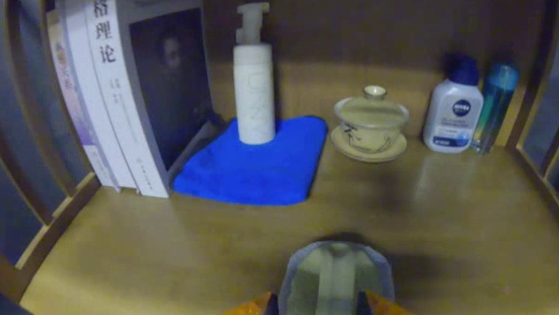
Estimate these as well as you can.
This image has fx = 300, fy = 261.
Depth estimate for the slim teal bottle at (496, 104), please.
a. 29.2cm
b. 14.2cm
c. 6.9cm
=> a
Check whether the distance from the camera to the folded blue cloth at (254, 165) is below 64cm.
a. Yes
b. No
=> a
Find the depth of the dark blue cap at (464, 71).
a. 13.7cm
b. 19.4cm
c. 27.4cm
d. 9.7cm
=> c
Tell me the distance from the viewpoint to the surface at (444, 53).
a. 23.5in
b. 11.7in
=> b
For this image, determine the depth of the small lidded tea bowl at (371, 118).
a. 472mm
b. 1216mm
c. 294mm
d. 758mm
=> c
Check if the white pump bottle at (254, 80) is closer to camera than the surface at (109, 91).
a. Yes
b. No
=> b
